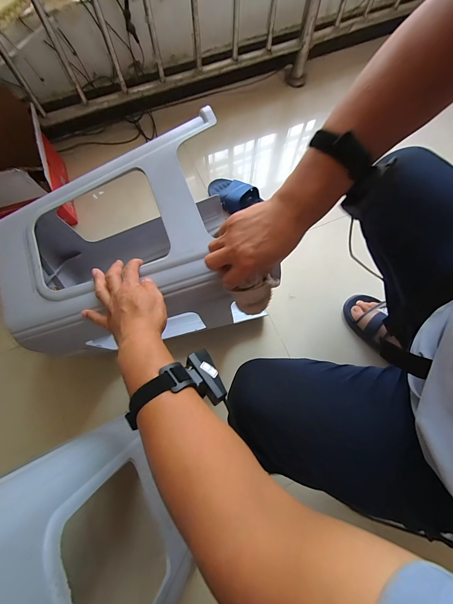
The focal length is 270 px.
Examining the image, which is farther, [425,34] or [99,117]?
[99,117]

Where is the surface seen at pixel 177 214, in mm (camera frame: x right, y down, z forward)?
(-89, -160, 495)

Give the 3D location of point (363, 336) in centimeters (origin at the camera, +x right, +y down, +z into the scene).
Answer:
(38.6, 9.7, 75.6)

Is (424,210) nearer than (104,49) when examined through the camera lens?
Yes

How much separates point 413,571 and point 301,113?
142.2cm

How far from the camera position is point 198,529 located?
0.205 m

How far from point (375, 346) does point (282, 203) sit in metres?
0.583

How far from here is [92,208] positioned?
88.7 centimetres

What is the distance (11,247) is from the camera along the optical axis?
0.491 m

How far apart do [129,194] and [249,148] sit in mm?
1558

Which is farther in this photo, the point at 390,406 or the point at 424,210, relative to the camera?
the point at 424,210

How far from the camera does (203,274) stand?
0.455m

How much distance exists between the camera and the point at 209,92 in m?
1.020

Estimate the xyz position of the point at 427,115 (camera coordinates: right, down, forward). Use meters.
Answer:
(0.211, -0.195, 0.282)

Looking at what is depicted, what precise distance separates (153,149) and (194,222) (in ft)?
0.567

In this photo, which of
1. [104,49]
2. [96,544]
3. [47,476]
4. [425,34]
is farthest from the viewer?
[104,49]

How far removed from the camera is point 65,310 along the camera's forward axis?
476mm

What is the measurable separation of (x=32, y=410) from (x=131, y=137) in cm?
97.2

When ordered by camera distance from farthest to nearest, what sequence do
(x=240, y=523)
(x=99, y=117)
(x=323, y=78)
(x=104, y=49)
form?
(x=323, y=78), (x=99, y=117), (x=104, y=49), (x=240, y=523)

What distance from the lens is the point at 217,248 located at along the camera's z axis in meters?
0.397

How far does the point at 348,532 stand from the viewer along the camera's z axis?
18.3cm

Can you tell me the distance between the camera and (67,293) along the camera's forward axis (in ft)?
1.563

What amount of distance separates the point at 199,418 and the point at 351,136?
329 millimetres
